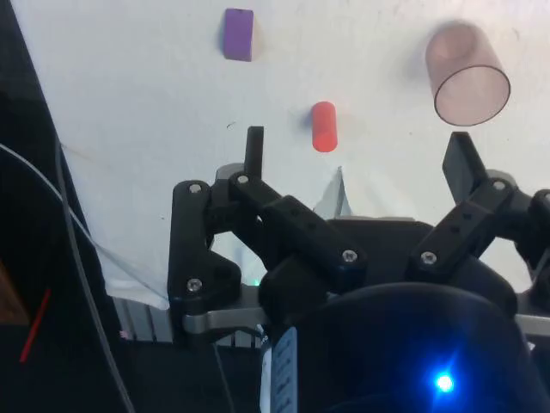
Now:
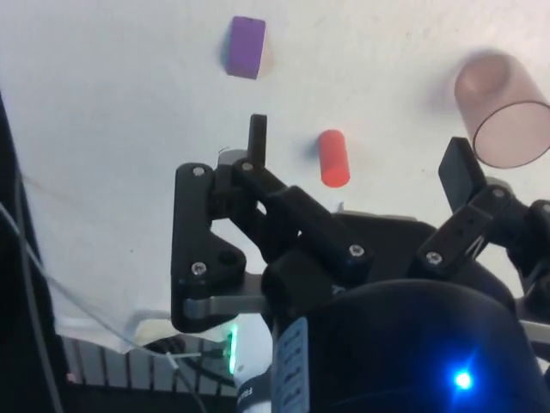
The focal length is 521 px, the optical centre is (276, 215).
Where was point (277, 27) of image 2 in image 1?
[264, 15]
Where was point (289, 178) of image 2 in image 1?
[290, 147]
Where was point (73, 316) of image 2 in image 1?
[120, 278]
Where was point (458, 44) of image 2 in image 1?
[425, 17]
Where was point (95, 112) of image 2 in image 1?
[120, 99]
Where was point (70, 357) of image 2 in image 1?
[121, 315]
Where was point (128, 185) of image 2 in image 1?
[154, 161]
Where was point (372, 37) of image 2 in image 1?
[347, 17]
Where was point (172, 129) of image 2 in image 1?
[185, 110]
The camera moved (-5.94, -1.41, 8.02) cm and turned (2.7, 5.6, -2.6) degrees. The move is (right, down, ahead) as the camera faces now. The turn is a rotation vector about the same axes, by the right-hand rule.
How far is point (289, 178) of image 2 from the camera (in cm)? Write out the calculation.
In image 1: (290, 147)
Lens distortion: small
Without the rotation = (290, 147) rotated by (-2.7, -5.6, 2.6) degrees = (242, 171)
Parallax in x = 242 − 289 = -47 px
Pixels from centre = 242 − 276 = -34 px
Depth = (focal length × move right − pixels from centre × move ahead) ÷ parallax = (521 × (-5.94) − (-34) × 8.02) ÷ (-47) = (-3094.74 − (-272.68)) ÷ (-47) = -2822.06 ÷ (-47) = 60.0 cm
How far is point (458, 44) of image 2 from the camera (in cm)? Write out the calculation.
In image 1: (425, 17)
Lens distortion: small
Without the rotation = (425, 17) rotated by (-2.7, -5.6, 2.6) degrees = (377, 54)
Parallax in x = 377 − 458 = -81 px
Pixels from centre = 377 − 276 = 101 px
Depth = (focal length × move right − pixels from centre × move ahead) ÷ parallax = (521 × (-5.94) − 101 × 8.02) ÷ (-81) = (-3094.74 − 810.02) ÷ (-81) = -3904.76 ÷ (-81) = 48.2 cm
